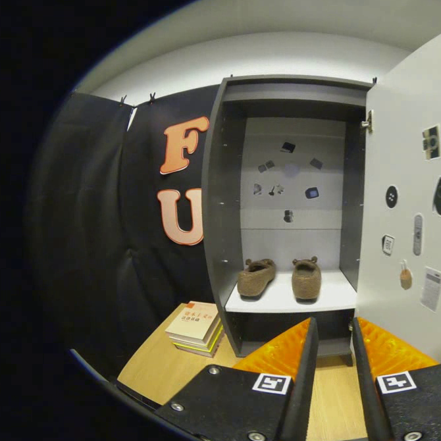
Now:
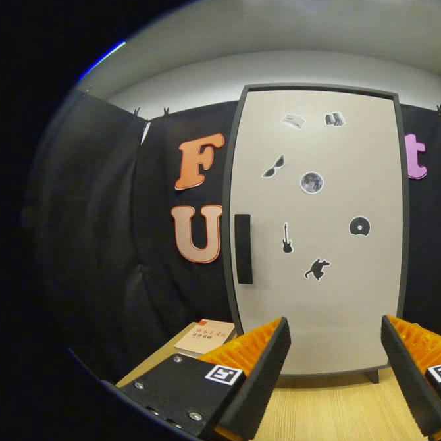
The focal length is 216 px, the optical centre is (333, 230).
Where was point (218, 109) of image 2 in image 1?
[203, 93]
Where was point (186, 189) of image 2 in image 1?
[171, 173]
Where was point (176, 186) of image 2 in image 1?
[161, 171]
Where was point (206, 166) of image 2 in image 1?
[190, 150]
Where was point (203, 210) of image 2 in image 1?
[188, 193]
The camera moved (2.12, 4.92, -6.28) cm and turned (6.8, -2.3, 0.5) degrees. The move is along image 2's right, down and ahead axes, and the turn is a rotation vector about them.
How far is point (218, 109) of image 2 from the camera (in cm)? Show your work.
Same point in image 1: (203, 93)
Lens distortion: too large to triangulate
Depth by eye: about 84.7 cm
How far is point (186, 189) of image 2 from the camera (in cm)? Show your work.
Same point in image 1: (171, 173)
Lens distortion: too large to triangulate
Depth by eye: about 86.9 cm
